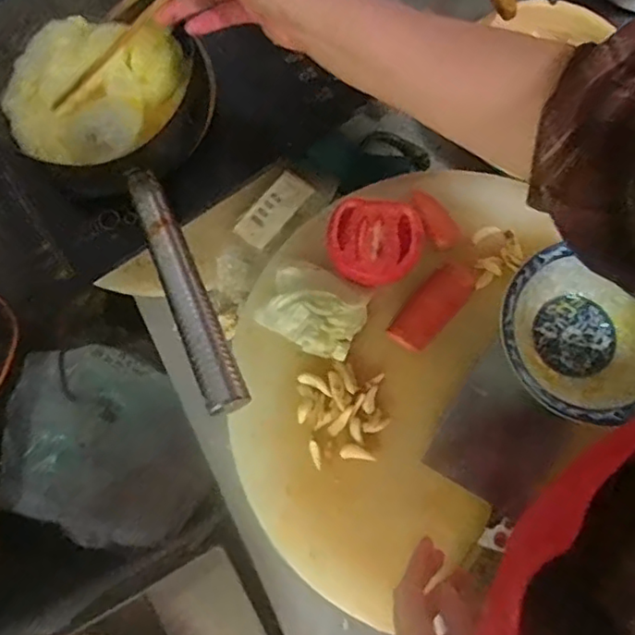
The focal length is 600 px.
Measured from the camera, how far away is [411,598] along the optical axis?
16.50 inches

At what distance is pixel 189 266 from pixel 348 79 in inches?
7.42

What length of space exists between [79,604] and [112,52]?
0.859 m

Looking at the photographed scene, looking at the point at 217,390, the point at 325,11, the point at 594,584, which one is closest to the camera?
the point at 594,584

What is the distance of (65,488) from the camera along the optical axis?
100.4 cm

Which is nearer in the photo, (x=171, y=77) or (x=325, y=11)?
(x=325, y=11)

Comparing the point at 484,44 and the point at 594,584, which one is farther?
the point at 484,44

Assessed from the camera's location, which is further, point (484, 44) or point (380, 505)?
point (380, 505)

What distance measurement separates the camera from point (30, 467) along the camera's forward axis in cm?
101.6

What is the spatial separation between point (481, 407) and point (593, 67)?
324mm

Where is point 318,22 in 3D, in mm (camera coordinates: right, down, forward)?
(1, -179, 355)

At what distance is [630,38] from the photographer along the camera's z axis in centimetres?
27.9

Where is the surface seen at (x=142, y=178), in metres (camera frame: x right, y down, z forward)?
(-0.144, -0.115, 0.487)

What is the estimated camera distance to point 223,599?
0.582m

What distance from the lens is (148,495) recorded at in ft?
3.292

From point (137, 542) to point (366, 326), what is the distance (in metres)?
0.565

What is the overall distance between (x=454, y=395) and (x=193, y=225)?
289 millimetres

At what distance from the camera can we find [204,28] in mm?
412

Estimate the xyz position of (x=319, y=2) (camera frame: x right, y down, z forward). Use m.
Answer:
(0.001, -0.189, 0.350)

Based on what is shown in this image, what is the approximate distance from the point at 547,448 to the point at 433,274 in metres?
0.177

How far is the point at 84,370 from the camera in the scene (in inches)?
40.46

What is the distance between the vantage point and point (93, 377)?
102.9 centimetres

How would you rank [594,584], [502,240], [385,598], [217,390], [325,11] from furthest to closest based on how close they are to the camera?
[502,240] > [385,598] > [217,390] > [325,11] > [594,584]
